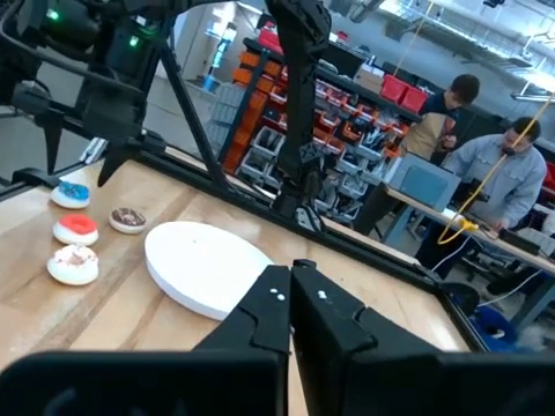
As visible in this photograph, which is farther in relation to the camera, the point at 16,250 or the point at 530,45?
the point at 530,45

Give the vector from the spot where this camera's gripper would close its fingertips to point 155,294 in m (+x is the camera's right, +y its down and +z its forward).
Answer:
(-0.139, 0.077, 0.297)

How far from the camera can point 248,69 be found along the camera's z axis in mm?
2446

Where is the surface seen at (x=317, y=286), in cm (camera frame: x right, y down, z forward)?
(0.9, 1.8, 8.7)

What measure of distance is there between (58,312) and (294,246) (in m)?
0.438

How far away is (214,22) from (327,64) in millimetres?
2274

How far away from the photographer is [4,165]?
78.28 inches

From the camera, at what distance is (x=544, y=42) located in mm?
4254

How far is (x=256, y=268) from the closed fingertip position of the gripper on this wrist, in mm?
432

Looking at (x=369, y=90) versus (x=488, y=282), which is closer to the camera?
(x=369, y=90)

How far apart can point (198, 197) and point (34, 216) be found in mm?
310

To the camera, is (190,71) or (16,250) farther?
(190,71)

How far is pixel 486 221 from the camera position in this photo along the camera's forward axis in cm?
244.3

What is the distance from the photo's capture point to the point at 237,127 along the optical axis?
8.044 feet

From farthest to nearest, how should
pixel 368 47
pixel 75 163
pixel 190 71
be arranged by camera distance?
pixel 368 47
pixel 190 71
pixel 75 163

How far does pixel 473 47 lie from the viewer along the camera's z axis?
4.395 meters

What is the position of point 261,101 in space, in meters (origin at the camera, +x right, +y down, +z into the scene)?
(-0.106, -0.691, 2.422)

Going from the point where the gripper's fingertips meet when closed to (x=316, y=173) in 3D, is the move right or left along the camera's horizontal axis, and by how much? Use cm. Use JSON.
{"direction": "right", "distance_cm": 7.0}

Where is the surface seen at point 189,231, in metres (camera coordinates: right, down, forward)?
(-0.129, 0.034, 0.535)

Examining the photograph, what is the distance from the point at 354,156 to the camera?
223.7 centimetres

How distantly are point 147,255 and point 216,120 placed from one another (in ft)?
7.285

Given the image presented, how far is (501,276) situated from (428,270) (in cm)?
315.9

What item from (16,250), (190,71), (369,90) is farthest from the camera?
(190,71)

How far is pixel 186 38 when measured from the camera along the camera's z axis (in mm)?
4100

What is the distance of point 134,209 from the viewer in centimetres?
54.9

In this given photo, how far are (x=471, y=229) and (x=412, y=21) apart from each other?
321.3 centimetres

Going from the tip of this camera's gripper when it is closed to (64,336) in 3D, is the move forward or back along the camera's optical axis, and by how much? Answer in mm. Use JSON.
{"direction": "forward", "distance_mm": 195}
